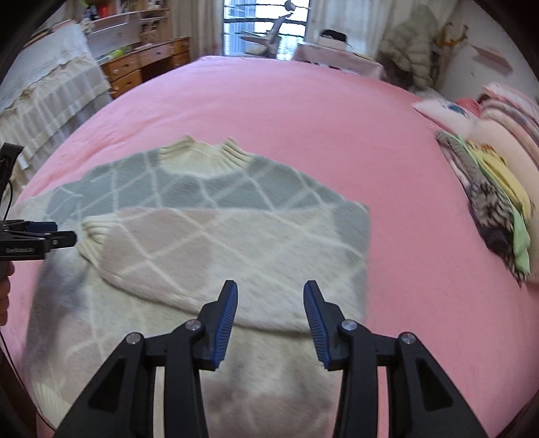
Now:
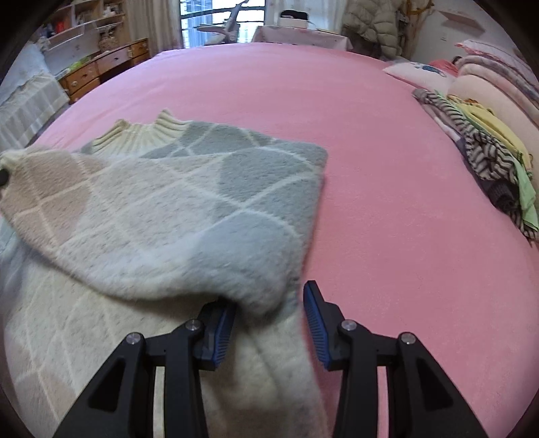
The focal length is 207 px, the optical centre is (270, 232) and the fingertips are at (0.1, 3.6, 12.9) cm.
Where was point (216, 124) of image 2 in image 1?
[275, 162]
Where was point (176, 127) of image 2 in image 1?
[241, 157]
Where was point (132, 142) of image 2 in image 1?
[202, 161]
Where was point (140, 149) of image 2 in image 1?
[212, 171]
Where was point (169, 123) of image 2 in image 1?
[235, 152]
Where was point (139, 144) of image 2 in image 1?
[209, 165]
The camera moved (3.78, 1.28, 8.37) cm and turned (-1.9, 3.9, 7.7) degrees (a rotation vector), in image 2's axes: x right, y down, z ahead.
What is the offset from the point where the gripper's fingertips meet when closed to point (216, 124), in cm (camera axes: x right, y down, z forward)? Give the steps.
In image 1: (275, 162)
Lens distortion: too large to triangulate
Estimated depth ≈ 22.2 cm
Right of the camera ≈ -6.6 cm
Down from the camera ≈ -13.2 cm
Offset = (right, down, depth) − fingertips = (-6.6, -13.2, 22.2) − (0.1, 3.6, 12.9) = (-6.7, -16.8, 9.3) cm
Between the fingers? no
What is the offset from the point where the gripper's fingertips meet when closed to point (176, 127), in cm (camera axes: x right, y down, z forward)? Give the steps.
In image 1: (241, 157)
Lens distortion: too large to triangulate
Estimated depth ≈ 21.6 cm
Right of the camera ≈ -11.8 cm
Down from the camera ≈ -13.1 cm
Offset = (right, down, depth) − fingertips = (-11.8, -13.1, 21.6) − (0.1, 3.6, 12.9) = (-11.9, -16.7, 8.7) cm
Between the fingers? no
